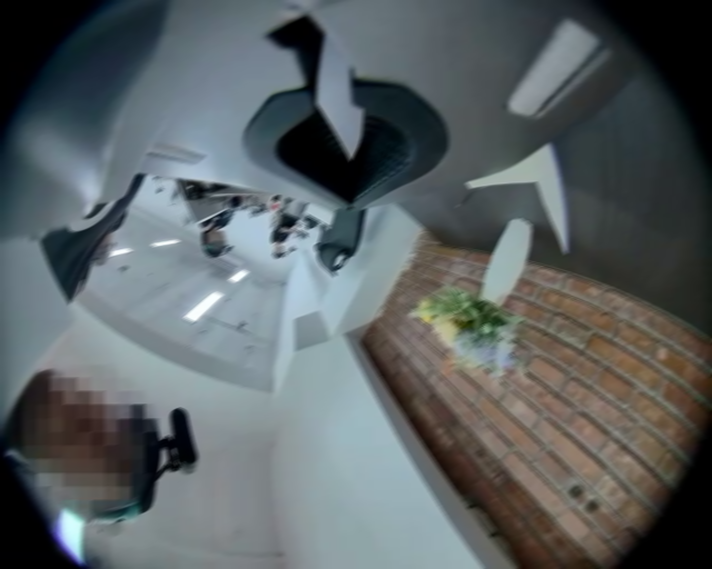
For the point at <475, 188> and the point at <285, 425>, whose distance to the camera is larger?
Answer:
The point at <285, 425>.
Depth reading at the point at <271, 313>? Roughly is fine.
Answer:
372 centimeters.
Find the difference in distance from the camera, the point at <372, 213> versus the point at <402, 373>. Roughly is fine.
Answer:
39 centimeters.
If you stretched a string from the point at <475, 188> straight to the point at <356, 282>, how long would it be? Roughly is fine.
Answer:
71 centimeters.
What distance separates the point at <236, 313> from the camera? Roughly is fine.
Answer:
299 centimeters.
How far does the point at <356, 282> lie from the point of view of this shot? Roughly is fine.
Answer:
93 centimeters.
